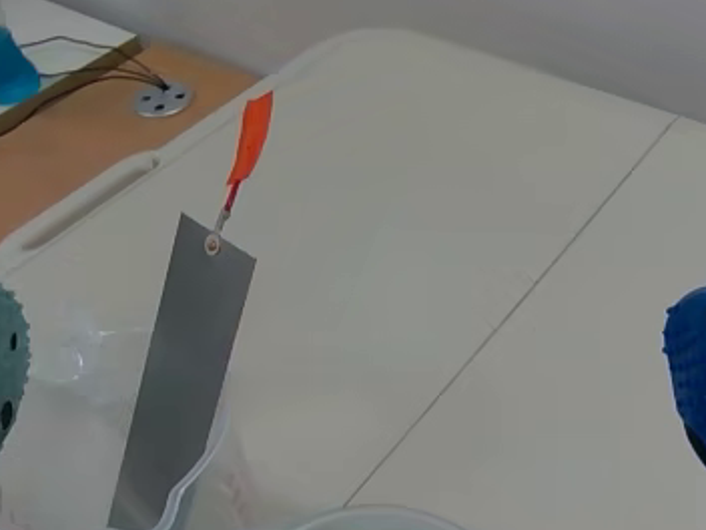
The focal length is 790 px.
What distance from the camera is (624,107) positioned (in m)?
0.520

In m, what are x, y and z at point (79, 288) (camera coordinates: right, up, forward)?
(-0.153, -0.013, 0.453)

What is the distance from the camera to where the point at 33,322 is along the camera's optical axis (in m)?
0.438

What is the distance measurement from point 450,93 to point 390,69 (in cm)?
5.6

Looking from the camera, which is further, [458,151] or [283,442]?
[458,151]

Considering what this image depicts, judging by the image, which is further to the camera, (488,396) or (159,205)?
(159,205)

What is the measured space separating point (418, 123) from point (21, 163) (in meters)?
0.584

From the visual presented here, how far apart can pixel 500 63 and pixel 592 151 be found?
0.390 ft

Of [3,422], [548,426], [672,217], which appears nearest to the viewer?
[3,422]

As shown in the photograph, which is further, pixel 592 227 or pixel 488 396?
pixel 592 227

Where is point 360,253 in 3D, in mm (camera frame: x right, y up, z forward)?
(5, 6, 451)

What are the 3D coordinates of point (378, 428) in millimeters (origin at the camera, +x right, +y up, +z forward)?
(12, -77, 367)

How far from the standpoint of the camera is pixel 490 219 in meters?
0.458

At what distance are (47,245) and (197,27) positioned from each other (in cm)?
62.5

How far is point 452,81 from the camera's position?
561 mm

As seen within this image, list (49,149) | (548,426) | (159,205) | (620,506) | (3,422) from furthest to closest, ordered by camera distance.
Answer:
(49,149)
(159,205)
(548,426)
(620,506)
(3,422)

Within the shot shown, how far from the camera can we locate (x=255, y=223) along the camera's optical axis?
477mm

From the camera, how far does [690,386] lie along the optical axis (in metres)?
0.102

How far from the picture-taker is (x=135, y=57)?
1076mm

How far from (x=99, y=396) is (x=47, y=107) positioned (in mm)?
781

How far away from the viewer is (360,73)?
0.581 meters

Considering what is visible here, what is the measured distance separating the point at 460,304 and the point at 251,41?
659mm

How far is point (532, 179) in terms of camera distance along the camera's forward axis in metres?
0.479
